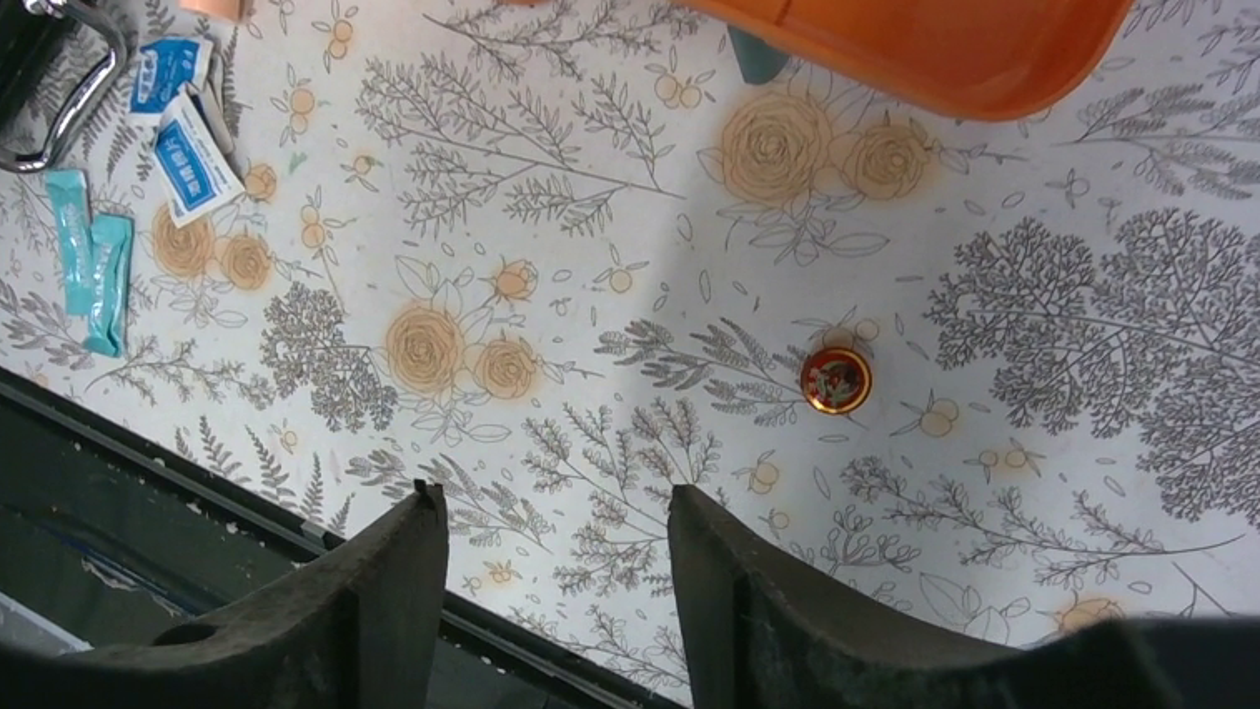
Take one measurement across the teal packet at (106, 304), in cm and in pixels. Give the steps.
Real size ≈ 7.4 cm
Endpoints: (103, 354), (113, 216)
Size in pixels = √((113 - 103)² + (354 - 216)²) = 138 px
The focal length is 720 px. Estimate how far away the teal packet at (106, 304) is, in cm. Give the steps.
Distance from the camera = focal length · real size / size in pixels = 720 · 7.4 / 138 = 38.6 cm
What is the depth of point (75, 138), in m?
0.378
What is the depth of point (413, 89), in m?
0.315
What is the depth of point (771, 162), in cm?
27.5
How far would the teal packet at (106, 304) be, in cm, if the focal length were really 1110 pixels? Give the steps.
Distance from the camera = focal length · real size / size in pixels = 1110 · 7.4 / 138 = 59.5 cm
